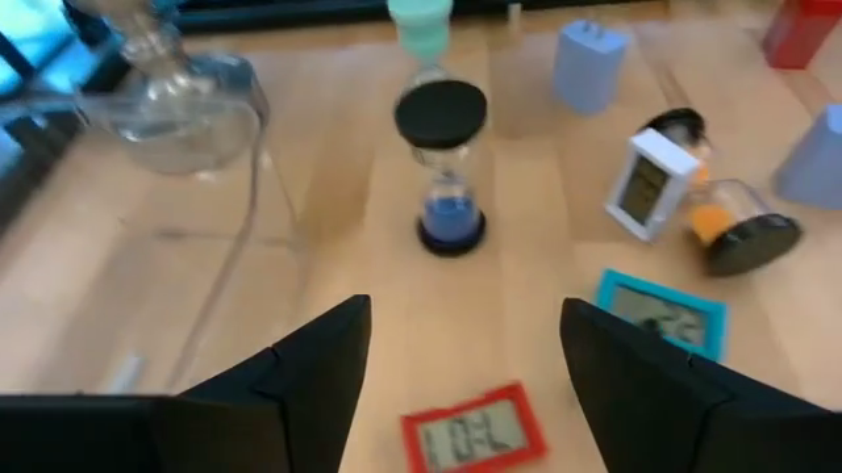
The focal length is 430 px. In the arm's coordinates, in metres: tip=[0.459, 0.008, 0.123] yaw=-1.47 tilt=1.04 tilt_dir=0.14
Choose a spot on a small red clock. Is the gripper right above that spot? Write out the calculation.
Small red clock: at (476, 438)
Where the gripper would land: (466, 438)
Offset right in the image ≈ 0.005 m
Offset up in the image ≈ -0.001 m
Image right, in the arm's axes = (cos(yaw), sin(yaw)) = (cos(-1.47), sin(-1.47)) = (0.101, -0.995)
Image up, in the arm's axes = (-sin(yaw), cos(yaw)) = (0.995, 0.101)
Move = offset right * image right + offset up * image up = 0.005 * (0.101, -0.995) + (-0.001) * (0.995, 0.101) = (0.000, -0.005) m
Target = tip + move = (0.459, 0.008) + (0.000, -0.005) = (0.459, 0.003) m
Length of the move = sqrt(0.000^2 + (-0.005)^2) = 0.005 m
Lined up (within 0.02 m)? 0.005 < 0.02, so yes
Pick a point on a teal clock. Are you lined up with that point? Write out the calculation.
Teal clock: at (665, 313)
Where the gripper would land: (466, 438)
Offset right in the image ≈ 0.109 m
Offset up in the image ≈ 0.057 m
Image right, in the arm's axes = (cos(yaw), sin(yaw)) = (cos(-1.47), sin(-1.47)) = (0.101, -0.995)
Image up, in the arm's axes = (-sin(yaw), cos(yaw)) = (0.995, 0.101)
Move = offset right * image right + offset up * image up = 0.109 * (0.101, -0.995) + 0.057 * (0.995, 0.101) = (0.068, -0.103) m
Target = tip + move = (0.459, 0.008) + (0.068, -0.103) = (0.527, -0.095) m
Length of the move = sqrt(0.068^2 + (-0.103)^2) = 0.123 m
Lined up (within 0.02 m)? 0.123 >= 0.02, so no
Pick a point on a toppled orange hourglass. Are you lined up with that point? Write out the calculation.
Toppled orange hourglass: at (737, 224)
Where the gripper would land: (466, 438)
Offset right in the image ≈ 0.148 m
Offset up in the image ≈ 0.092 m
Image right, in the arm's axes = (cos(yaw), sin(yaw)) = (cos(-1.47), sin(-1.47)) = (0.101, -0.995)
Image up, in the arm's axes = (-sin(yaw), cos(yaw)) = (0.995, 0.101)
Move = offset right * image right + offset up * image up = 0.148 * (0.101, -0.995) + 0.092 * (0.995, 0.101) = (0.106, -0.138) m
Target = tip + move = (0.459, 0.008) + (0.106, -0.138) = (0.565, -0.130) m
Length of the move = sqrt(0.106^2 + (-0.138)^2) = 0.174 m
Lined up (within 0.02 m)? 0.174 >= 0.02, so no
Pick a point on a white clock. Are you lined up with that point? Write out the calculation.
White clock: at (647, 185)
Where the gripper would land: (466, 438)
Offset right in the image ≈ 0.112 m
Offset up in the image ≈ 0.123 m
Image right, in the arm's axes = (cos(yaw), sin(yaw)) = (cos(-1.47), sin(-1.47)) = (0.101, -0.995)
Image up, in the arm's axes = (-sin(yaw), cos(yaw)) = (0.995, 0.101)
Move = offset right * image right + offset up * image up = 0.112 * (0.101, -0.995) + 0.123 * (0.995, 0.101) = (0.134, -0.099) m
Target = tip + move = (0.459, 0.008) + (0.134, -0.099) = (0.593, -0.091) m
Length of the move = sqrt(0.134^2 + (-0.099)^2) = 0.167 m
Lined up (within 0.02 m)? 0.167 >= 0.02, so no
